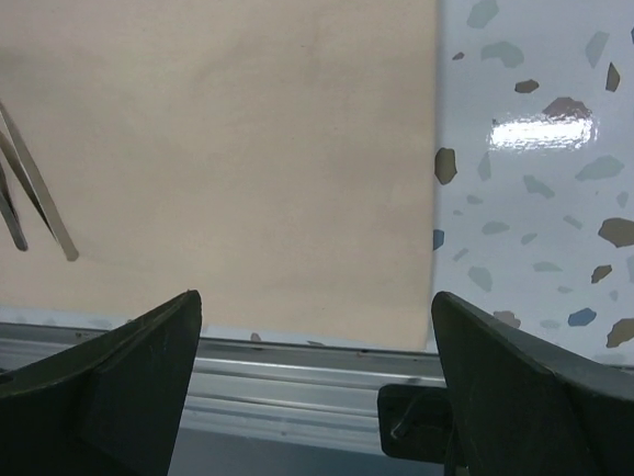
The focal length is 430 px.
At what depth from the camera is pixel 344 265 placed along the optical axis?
0.275 meters

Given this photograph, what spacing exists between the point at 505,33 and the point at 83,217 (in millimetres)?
290

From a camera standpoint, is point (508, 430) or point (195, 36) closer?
point (508, 430)

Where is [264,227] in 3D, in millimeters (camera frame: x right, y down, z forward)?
(-33, -7, 276)

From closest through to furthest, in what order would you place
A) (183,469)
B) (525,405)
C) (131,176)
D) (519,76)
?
(525,405) → (519,76) → (131,176) → (183,469)

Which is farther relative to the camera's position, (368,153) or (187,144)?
(187,144)

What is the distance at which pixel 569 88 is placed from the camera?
7.96 inches

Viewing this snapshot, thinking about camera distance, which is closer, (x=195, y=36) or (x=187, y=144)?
(x=195, y=36)

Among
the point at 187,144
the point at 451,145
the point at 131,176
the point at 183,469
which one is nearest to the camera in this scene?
the point at 451,145

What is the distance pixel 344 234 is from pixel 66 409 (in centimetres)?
20.5

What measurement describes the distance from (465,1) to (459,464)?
299 mm

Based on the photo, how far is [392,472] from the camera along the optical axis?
35.7 cm

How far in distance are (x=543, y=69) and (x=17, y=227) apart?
1.212 feet

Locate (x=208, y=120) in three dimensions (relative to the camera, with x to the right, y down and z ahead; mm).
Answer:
(-62, -68, 251)

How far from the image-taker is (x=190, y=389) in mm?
378

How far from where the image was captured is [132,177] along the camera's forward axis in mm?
283

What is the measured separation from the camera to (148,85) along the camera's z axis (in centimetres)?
24.9

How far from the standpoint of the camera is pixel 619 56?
19.2cm

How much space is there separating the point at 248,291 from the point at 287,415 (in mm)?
126

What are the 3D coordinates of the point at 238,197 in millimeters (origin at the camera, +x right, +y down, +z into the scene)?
(-49, -25, 270)

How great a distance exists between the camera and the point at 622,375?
2.94 inches

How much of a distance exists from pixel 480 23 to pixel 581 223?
11.7 centimetres

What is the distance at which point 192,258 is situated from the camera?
0.303 meters
